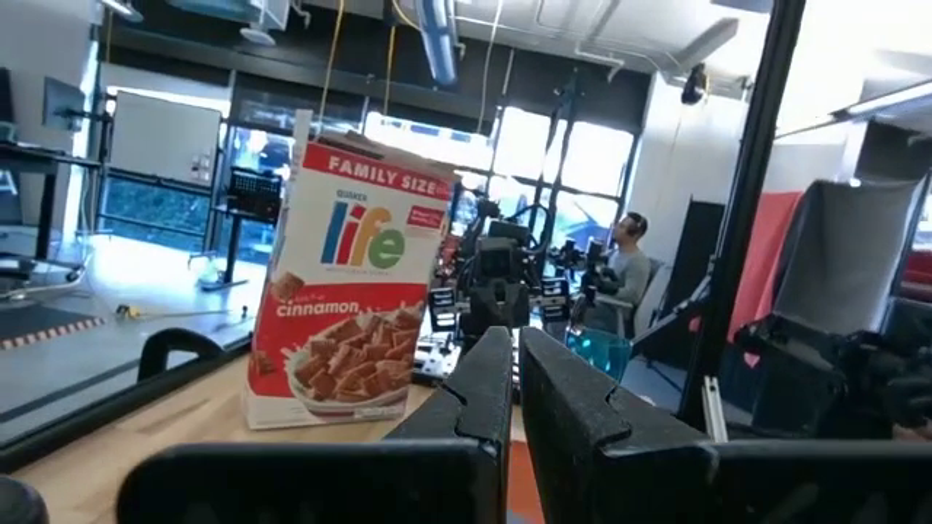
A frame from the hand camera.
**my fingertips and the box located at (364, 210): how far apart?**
Approx. 441 mm

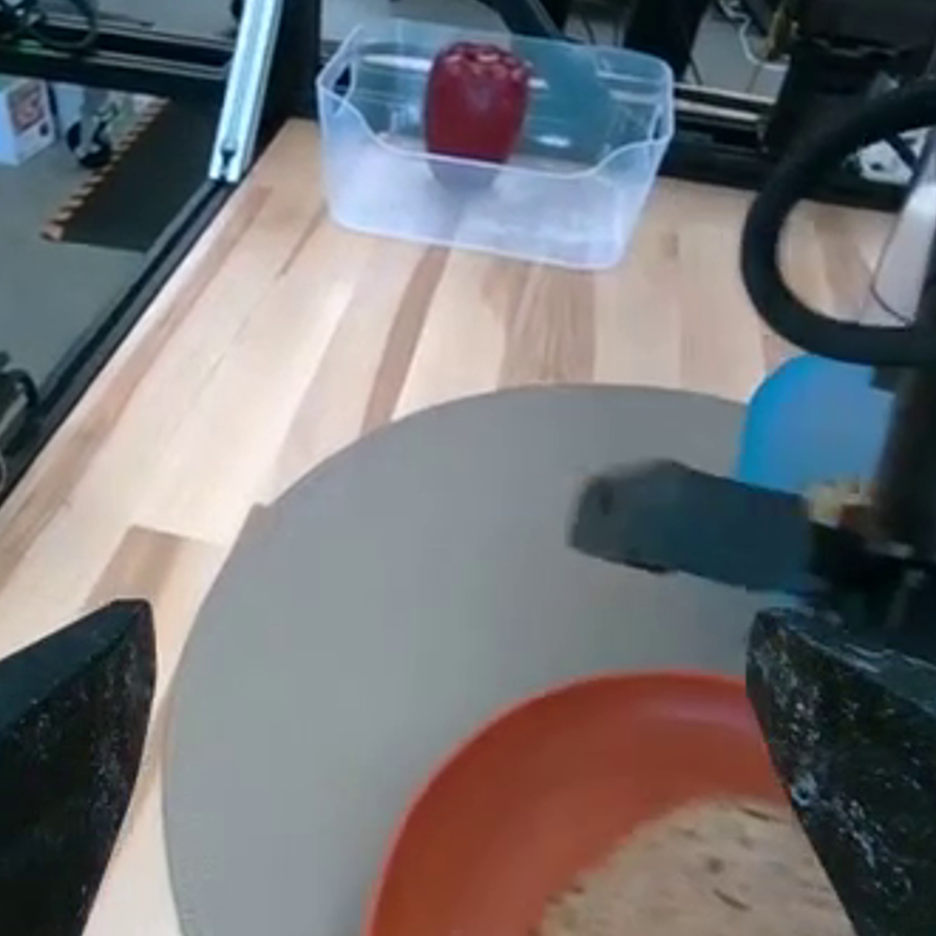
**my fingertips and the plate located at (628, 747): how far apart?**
Approx. 211 mm

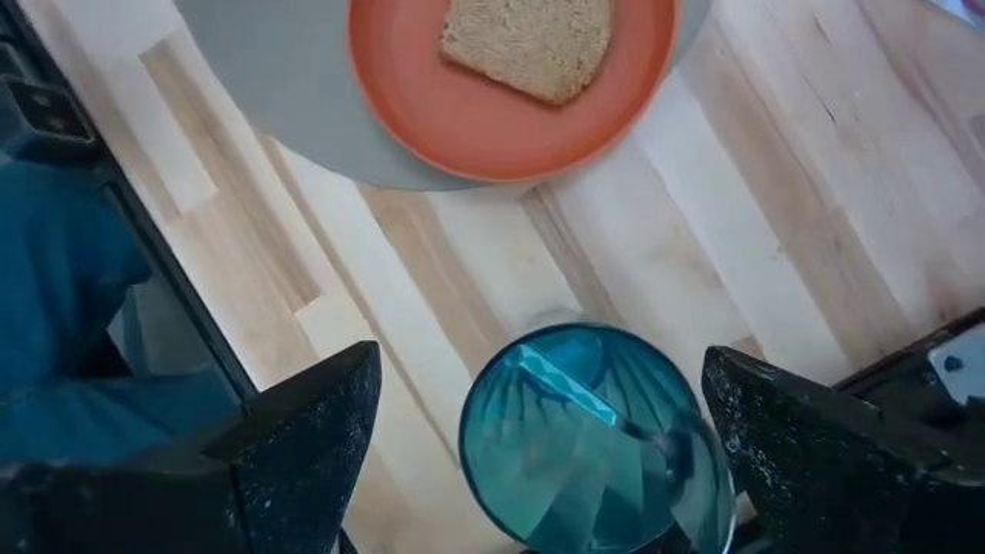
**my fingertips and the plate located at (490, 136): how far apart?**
Approx. 239 mm

